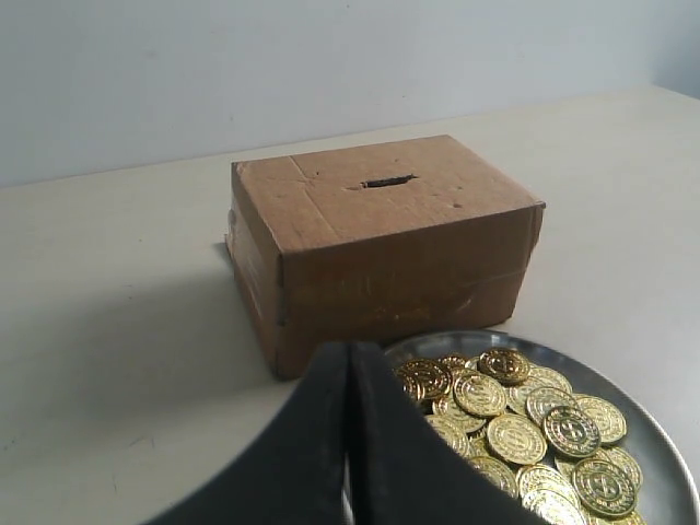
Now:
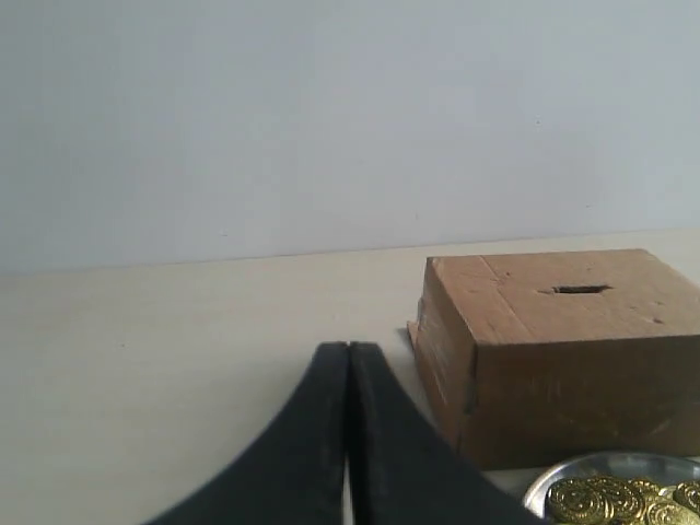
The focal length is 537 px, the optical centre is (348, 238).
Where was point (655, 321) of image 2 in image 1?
[455, 205]
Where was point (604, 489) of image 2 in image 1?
[416, 372]
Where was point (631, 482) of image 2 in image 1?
[441, 360]
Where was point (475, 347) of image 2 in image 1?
[280, 257]
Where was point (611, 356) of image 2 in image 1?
[416, 245]
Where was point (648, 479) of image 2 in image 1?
[455, 354]
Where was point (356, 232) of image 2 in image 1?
[162, 141]
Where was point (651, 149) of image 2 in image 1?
[458, 34]
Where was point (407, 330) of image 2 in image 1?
[225, 245]
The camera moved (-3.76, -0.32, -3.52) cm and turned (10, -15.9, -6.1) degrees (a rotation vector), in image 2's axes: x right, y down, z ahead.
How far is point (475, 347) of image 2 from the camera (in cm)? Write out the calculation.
Match in image 1: (280, 257)
Lens distortion: small
Without the rotation = (280, 257) rotated by (-10, 15.9, 6.1) degrees = (423, 354)
Disparity in x = 423 - 475 = -52 px
Pixels from centre = 423 - 348 = 75 px
Depth = (focal length * move right - pixels from centre * move ahead) / disparity = (537 * (-3.76) - 75 * (-3.52)) / (-52) = (-2019.12 - (-264)) / (-52) = -1755.12 / (-52) = 33.8 cm
